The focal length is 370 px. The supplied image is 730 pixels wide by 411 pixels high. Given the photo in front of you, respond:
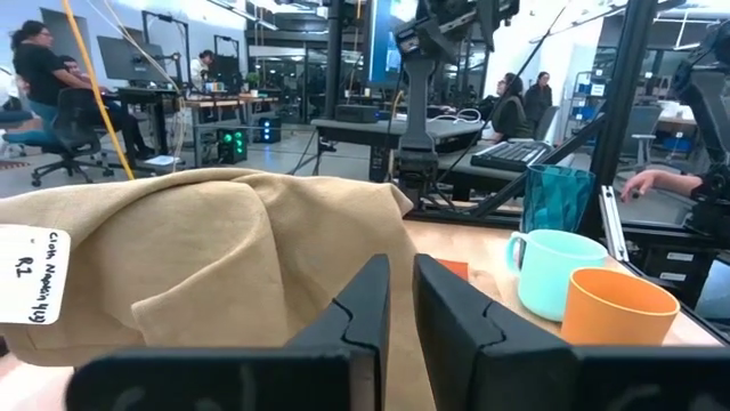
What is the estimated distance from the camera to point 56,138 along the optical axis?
10.768ft

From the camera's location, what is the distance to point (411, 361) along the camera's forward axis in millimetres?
253

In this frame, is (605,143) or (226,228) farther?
(605,143)

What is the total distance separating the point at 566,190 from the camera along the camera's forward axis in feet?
1.816

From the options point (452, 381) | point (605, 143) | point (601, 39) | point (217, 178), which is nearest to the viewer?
point (452, 381)

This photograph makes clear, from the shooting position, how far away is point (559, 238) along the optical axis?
1.538ft

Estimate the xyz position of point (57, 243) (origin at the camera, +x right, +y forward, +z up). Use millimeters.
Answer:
(-162, 190, -18)

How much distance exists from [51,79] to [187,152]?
1215mm

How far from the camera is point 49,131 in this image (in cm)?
325.5

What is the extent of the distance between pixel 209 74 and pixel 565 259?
4.771 meters

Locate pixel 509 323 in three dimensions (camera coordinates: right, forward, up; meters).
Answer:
(0.025, 0.065, -0.020)

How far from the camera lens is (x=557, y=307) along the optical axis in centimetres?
42.5

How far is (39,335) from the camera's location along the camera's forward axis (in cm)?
21.7

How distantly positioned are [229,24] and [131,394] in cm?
563.4

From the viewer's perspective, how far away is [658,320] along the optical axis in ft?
0.905

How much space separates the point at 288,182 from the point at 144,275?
3.80 inches

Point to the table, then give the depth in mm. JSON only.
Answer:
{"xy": [465, 236], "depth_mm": 689}

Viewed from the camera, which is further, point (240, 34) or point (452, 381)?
point (240, 34)
